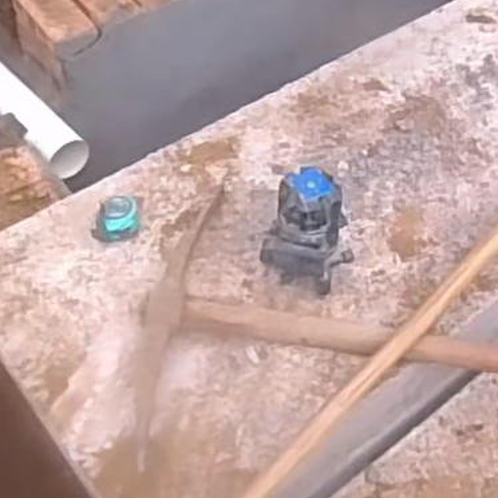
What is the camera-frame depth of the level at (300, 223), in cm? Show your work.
Edges: (320, 168), (320, 295)
Actual size across the line of sight ~ 19.0 cm
Apparent size = 295 - 168 = 127 px
Focal length ~ 790 px
Depth = focal length * actual size / apparent size = 790 * 19.0 / 127 = 118.2 cm
